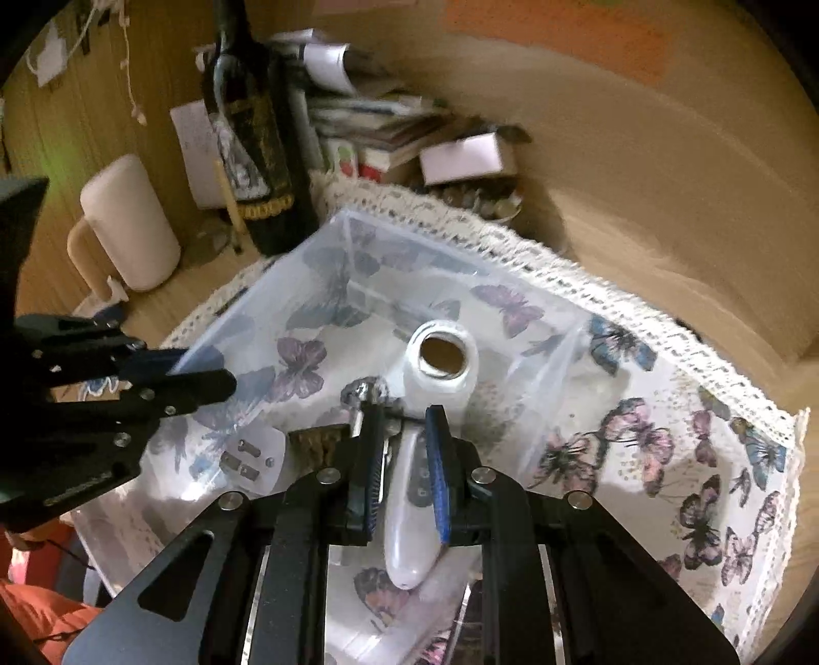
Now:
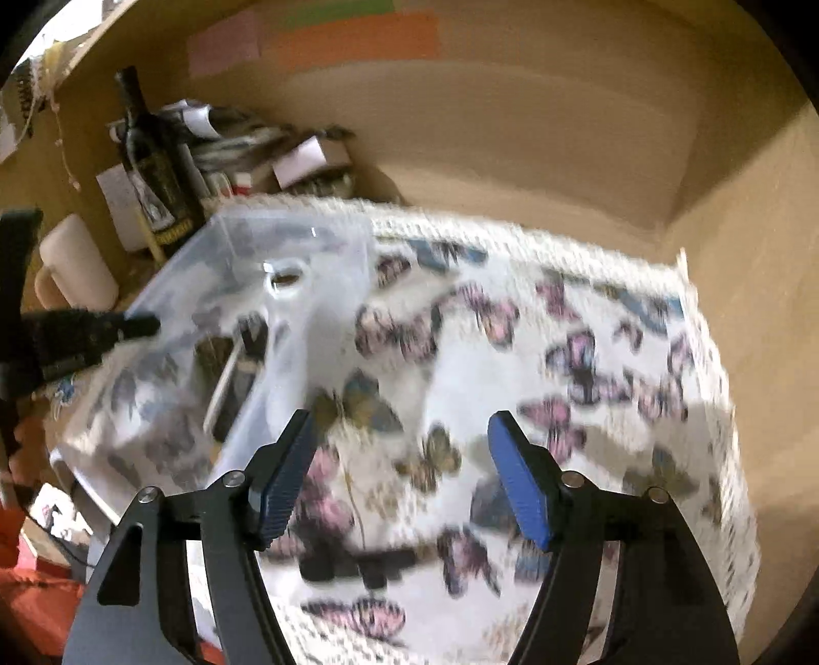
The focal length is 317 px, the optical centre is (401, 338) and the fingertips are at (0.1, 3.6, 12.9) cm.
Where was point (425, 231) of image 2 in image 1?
[603, 310]
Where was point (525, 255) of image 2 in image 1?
[687, 366]
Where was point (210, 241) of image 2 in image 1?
[322, 246]
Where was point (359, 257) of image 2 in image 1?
[562, 359]
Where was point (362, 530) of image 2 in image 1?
out of view
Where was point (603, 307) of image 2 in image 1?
[733, 448]
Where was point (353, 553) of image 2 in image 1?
out of view
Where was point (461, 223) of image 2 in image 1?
[641, 311]
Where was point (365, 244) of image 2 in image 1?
[573, 343]
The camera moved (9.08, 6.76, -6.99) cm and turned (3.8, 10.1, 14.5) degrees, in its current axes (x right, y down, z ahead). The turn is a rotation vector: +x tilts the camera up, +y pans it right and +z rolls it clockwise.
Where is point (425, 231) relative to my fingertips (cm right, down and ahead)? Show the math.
In image 1: (603, 310)
Lens distortion: too large to triangulate
Estimated depth ≈ 32.8 cm
Right of the camera ≈ 2.6 cm
Down from the camera ≈ -11.6 cm
Offset = (right, down, depth) - fingertips = (2.6, -11.6, 32.8) - (0.1, 3.6, 12.9) = (2.5, -15.2, 19.9) cm
Between the fingers? no
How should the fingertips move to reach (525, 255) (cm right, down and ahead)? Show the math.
In image 1: (687, 366)
Lens distortion: too large to triangulate
Estimated depth ≈ 30.8 cm
Right of the camera ≈ 13.1 cm
Down from the camera ≈ -8.8 cm
Offset = (right, down, depth) - fingertips = (13.1, -8.8, 30.8) - (0.1, 3.6, 12.9) = (13.0, -12.4, 17.9) cm
Between the fingers? no
